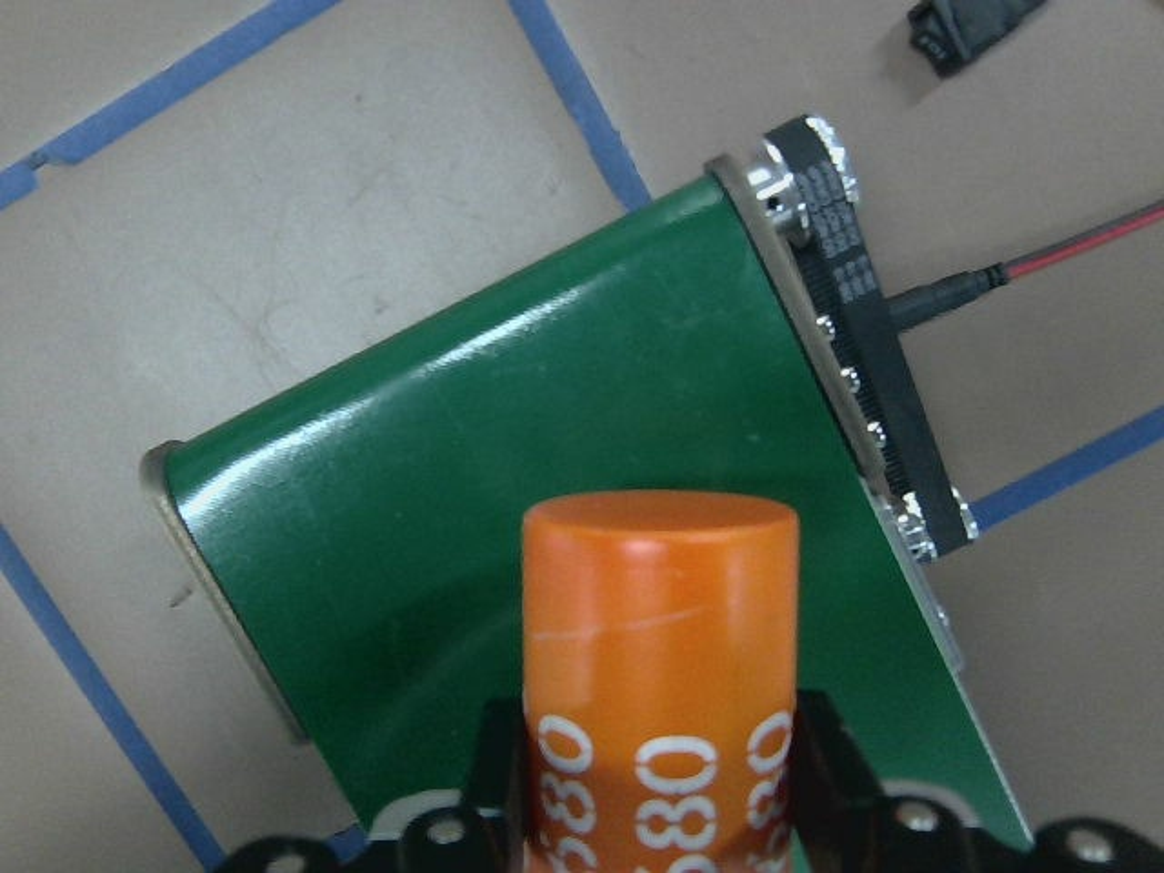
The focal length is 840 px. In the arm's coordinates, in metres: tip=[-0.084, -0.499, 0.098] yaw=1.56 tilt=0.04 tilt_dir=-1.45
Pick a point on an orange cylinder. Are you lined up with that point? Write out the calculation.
Orange cylinder: pixel (661, 592)
Going straight down, the gripper lands at: (652, 742)
Gap right in the image ≈ 0.002 m
Gap up in the image ≈ 0.037 m
Image right, in the arm's axes = (cos(yaw), sin(yaw)) = (cos(1.56), sin(1.56)) = (0.011, 1.000)
Image up, in the arm's axes = (-sin(yaw), cos(yaw)) = (-1.000, 0.011)
Move = gap right · image right + gap up · image up = 0.002 · (0.011, 1.000) + 0.037 · (-1.000, 0.011) = (-0.037, 0.002) m
Goal = tip + move = (-0.084, -0.499) + (-0.037, 0.002) = (-0.121, -0.497) m
Distance to move = √((-0.037)² + 0.002²) = 0.037 m
Lined up (within 0.02 m)? 0.037 ≥ 0.02, so no
